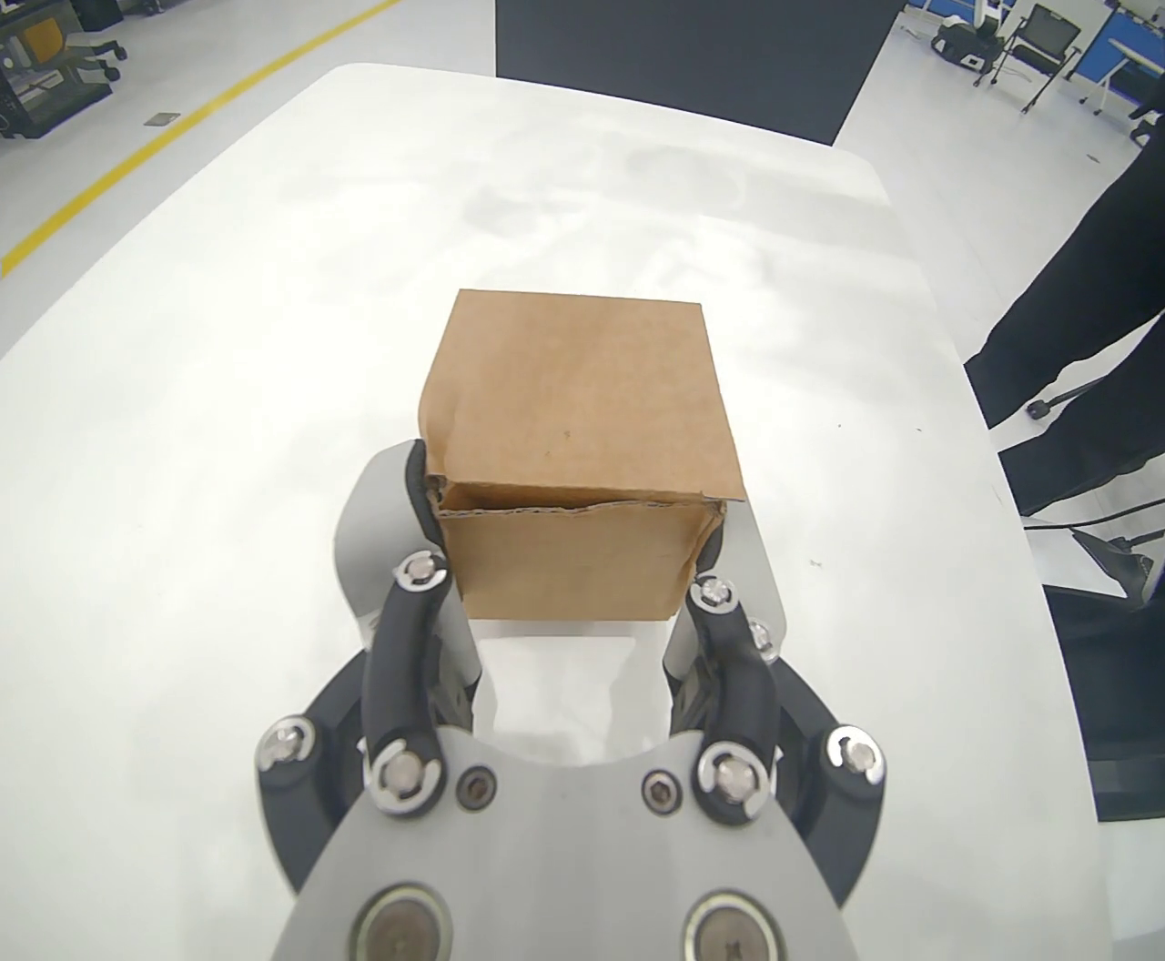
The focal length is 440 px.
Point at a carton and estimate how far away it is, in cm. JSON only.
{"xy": [584, 469], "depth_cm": 10.3}
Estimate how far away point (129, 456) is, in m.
0.20
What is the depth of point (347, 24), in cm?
238.5
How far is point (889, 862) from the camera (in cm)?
14.7
